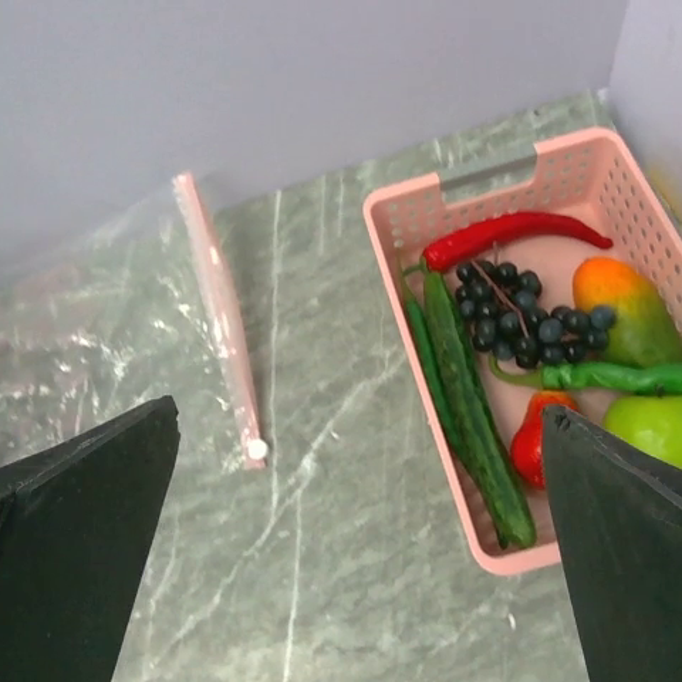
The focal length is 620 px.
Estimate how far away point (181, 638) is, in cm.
44.3
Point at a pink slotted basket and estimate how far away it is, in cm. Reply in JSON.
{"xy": [674, 263], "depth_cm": 44.3}
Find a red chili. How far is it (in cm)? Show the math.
Pixel: (507, 229)
Endpoints: (427, 248), (589, 226)
Apparent span = sqrt((589 - 427)**2 + (248 - 226)**2) = 163 px
Physical span ~ 14.0 cm
Distance = focal length * physical span / apparent span = 620 * 14.0 / 163 = 53.3 cm
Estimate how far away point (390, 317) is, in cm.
53.2
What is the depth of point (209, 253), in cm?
51.8
